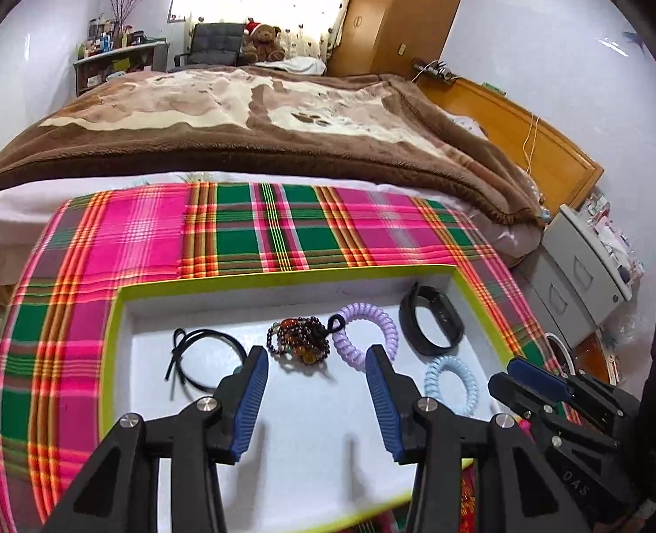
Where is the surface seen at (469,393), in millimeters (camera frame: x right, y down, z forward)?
(115, 100, 180)

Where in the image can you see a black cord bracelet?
(205, 358)

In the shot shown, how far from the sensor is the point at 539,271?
75.0 cm

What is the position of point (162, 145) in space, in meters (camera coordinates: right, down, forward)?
(-0.257, -0.196, 0.339)

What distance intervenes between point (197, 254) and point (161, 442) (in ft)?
0.57

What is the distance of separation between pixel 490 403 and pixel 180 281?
0.843 ft

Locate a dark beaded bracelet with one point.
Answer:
(300,338)

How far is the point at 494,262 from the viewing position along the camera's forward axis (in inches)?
12.87

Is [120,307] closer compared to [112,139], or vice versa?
[120,307]

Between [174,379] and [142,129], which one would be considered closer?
[174,379]

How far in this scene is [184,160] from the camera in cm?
35.4

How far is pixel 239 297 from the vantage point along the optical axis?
6.89 inches

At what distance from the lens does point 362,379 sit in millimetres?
171

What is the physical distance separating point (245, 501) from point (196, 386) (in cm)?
7.5

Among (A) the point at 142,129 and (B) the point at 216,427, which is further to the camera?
(A) the point at 142,129

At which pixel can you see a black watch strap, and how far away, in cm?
(430, 321), 22.6 cm

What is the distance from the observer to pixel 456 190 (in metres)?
0.54

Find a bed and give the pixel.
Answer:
[249, 124]

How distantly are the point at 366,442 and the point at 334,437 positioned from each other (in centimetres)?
2.1

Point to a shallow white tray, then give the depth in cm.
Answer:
[113, 332], 11.7 cm

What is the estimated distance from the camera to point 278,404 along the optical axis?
5.73 inches

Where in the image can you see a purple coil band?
(366,334)

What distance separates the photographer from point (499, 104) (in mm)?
1109
